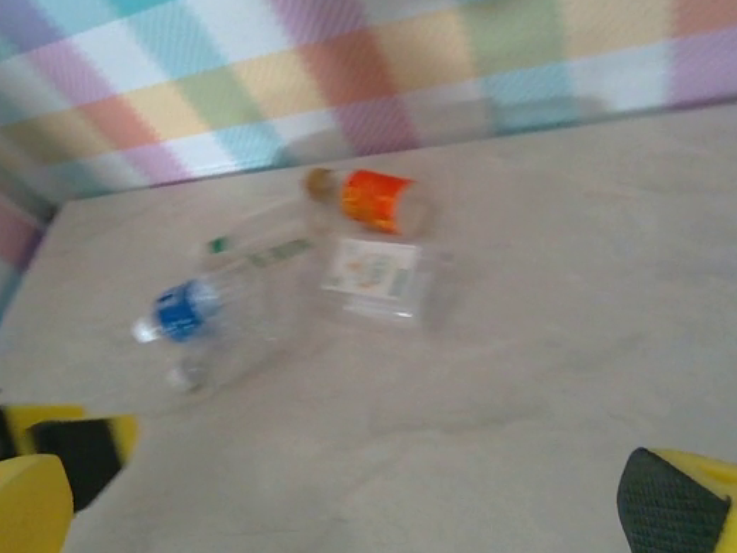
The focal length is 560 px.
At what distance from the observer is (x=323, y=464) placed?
1.677 ft

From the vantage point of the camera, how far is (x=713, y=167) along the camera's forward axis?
52.4cm

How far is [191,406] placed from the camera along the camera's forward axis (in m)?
0.600

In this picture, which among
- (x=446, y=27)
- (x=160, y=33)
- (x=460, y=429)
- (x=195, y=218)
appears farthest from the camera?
(x=195, y=218)

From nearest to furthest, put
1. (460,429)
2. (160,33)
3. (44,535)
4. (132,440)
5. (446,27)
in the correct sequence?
(44,535) → (132,440) → (460,429) → (446,27) → (160,33)

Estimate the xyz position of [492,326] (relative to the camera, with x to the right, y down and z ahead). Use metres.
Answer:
(0.114, 0.046, 0.522)

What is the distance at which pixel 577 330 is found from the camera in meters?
0.491

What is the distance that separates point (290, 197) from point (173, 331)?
0.752 feet

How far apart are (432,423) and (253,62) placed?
0.429m

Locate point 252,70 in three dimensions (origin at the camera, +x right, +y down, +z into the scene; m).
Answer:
(-0.132, -0.235, 0.621)

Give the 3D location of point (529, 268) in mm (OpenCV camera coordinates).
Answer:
(153, -8, 539)

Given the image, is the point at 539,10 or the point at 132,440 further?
the point at 539,10

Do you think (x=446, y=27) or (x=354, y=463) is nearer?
(x=354, y=463)

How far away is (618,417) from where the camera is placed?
17.47 inches

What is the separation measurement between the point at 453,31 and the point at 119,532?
1.975ft

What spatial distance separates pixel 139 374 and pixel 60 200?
0.460m

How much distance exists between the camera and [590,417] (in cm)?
45.1

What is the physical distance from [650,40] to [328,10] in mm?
302

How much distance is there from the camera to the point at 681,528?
0.267ft

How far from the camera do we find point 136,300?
2.371 ft

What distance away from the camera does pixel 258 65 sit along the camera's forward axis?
0.614 meters

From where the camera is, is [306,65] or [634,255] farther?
[306,65]

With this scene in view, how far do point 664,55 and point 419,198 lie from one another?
0.861 ft
